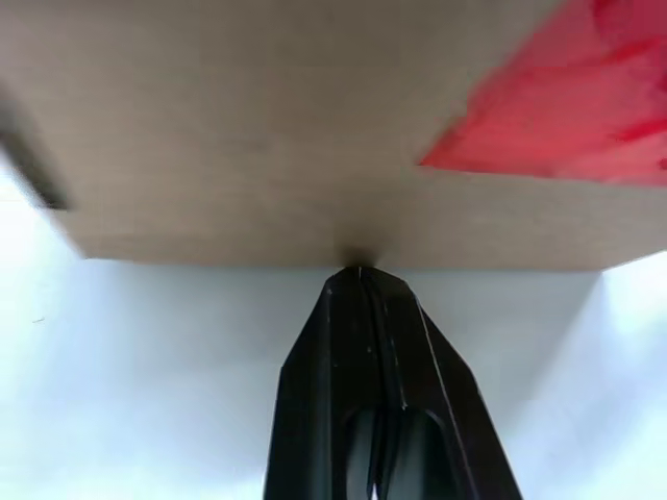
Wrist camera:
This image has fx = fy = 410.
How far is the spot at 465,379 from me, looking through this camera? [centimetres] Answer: I'd say 6.2 centimetres.
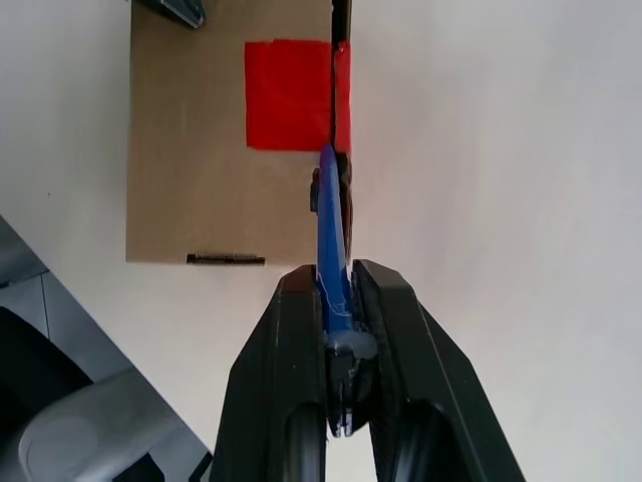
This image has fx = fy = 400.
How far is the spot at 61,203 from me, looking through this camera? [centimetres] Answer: I'd say 23.4 centimetres.
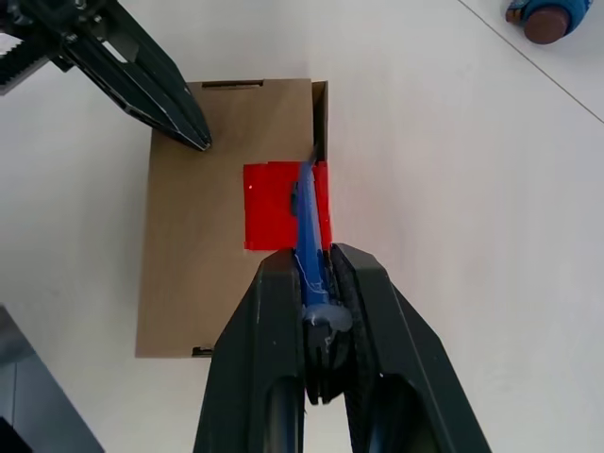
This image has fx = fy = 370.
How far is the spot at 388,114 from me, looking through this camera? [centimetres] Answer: I'd say 26.9 centimetres.
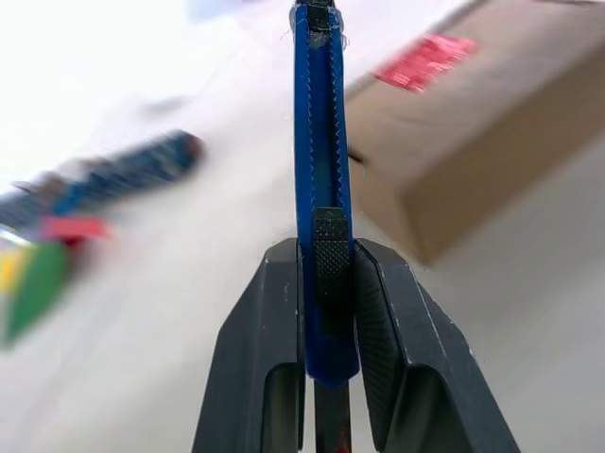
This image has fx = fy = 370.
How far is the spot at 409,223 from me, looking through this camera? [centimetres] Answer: I'd say 18.5 centimetres.
